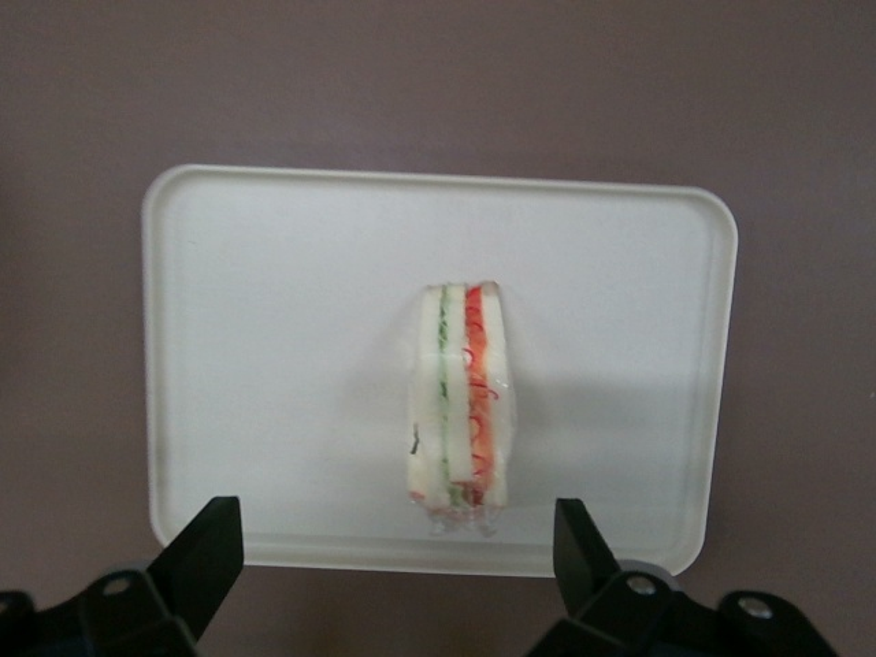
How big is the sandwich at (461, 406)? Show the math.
True span: about 13.9 cm
Opposite edges: (461, 285), (461, 513)
Apparent span = 513 - 285 = 228 px
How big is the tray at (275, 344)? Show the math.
True span: about 38.5 cm
Opposite edges: (146, 362), (720, 386)
Apparent span = sqrt((720 - 146)^2 + (386 - 362)^2) = 575 px
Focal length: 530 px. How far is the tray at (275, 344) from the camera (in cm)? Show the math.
Depth = focal length * true span / apparent span = 530 * 38.5 / 575 = 35.5 cm
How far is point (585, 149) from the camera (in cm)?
33.7
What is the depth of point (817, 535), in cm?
36.7
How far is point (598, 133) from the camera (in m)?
0.335
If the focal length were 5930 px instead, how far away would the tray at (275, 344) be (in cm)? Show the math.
Depth = focal length * true span / apparent span = 5930 * 38.5 / 575 = 397.1 cm
